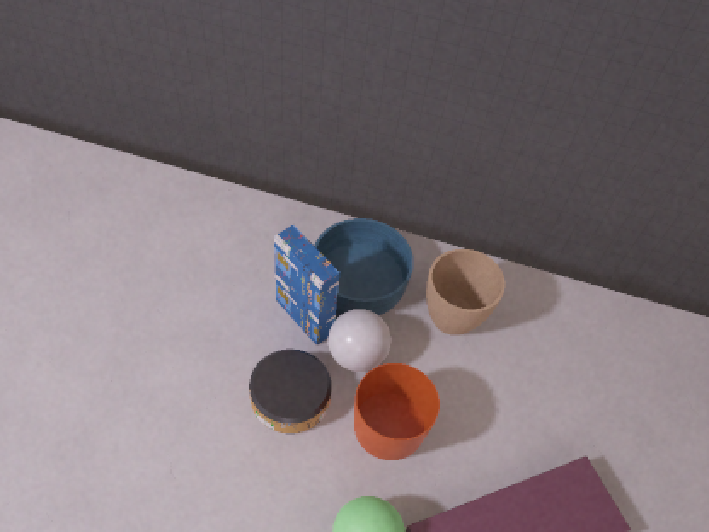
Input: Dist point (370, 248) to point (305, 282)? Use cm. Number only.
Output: 17
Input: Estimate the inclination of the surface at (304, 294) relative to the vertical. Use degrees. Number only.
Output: 0
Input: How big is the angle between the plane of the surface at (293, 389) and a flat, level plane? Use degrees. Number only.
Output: 0
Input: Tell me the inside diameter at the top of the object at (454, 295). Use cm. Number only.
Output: 7
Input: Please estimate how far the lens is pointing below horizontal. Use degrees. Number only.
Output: 55
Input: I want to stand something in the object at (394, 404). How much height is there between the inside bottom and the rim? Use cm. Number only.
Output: 6
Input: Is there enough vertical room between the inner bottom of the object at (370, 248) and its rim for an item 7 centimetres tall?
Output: no
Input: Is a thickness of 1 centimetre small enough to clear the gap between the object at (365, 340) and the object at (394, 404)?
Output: yes
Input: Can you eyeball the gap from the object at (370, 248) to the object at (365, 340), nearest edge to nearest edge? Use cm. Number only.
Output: 1
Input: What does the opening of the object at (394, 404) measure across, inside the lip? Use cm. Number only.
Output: 8
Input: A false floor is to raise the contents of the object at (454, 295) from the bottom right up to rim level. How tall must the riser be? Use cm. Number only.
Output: 7
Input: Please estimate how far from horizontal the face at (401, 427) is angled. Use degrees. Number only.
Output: 0
